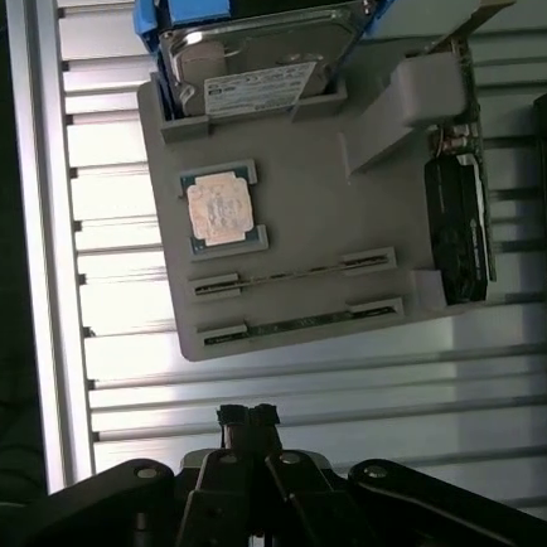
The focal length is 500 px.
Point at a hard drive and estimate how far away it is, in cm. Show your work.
Pixel: (259, 46)
Opposite edges: (149, 48), (360, 36)
Apparent span = √((360 − 149)² + (48 − 36)²) = 211 px
Physical span ≈ 10.4 cm
Distance from the camera = focal length × physical span / apparent span = 500 × 10.4 / 211 = 24.6 cm
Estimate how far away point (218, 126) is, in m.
0.361
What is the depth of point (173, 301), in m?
0.365
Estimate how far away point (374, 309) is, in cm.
35.3
